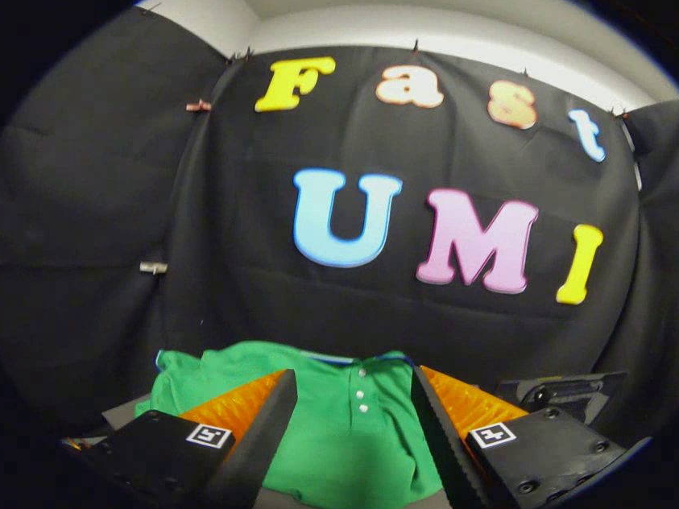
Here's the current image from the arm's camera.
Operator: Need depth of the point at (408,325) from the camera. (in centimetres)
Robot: 79.9
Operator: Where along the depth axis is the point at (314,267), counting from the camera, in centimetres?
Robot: 83.5
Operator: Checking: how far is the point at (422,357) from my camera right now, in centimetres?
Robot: 79.1
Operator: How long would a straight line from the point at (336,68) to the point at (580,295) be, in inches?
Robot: 54.9
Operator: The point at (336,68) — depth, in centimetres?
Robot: 79.7
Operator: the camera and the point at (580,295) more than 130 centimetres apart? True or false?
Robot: False.
